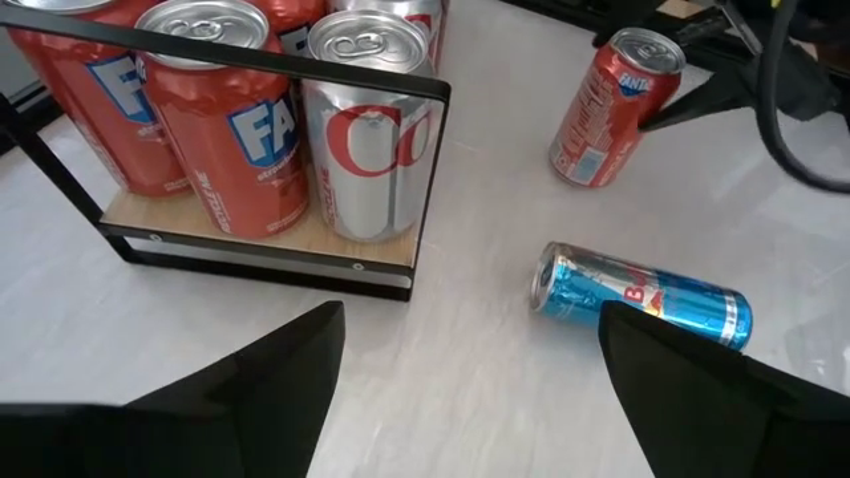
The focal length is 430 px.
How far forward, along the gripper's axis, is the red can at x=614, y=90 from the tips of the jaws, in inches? 8.8 inches
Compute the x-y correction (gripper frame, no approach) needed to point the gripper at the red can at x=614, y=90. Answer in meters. Right 0.120 meters and up 0.054 meters
